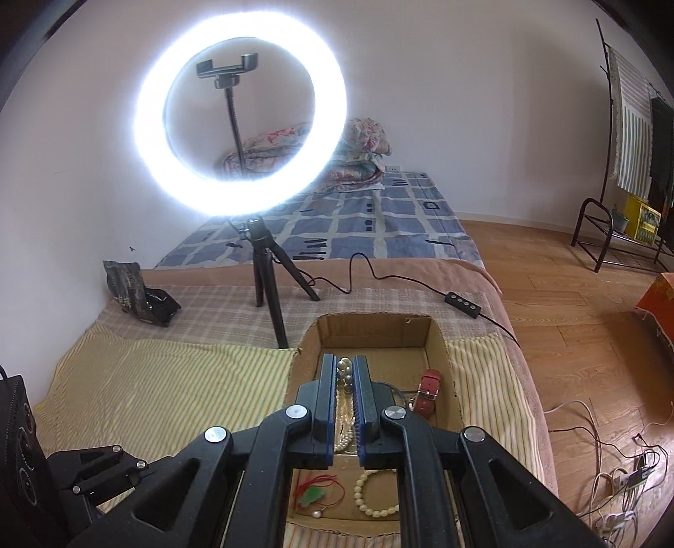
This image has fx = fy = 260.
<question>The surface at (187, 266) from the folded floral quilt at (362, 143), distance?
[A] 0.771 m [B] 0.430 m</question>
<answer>A</answer>
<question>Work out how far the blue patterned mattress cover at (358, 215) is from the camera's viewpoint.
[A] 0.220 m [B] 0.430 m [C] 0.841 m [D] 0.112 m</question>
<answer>C</answer>
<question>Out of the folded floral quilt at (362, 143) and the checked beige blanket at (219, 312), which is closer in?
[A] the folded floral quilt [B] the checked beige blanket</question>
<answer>B</answer>
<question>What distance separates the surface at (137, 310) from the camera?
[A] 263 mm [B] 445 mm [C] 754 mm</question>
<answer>B</answer>
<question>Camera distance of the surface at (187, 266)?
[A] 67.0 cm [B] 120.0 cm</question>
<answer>A</answer>
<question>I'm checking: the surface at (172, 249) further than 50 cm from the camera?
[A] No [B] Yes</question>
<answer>B</answer>
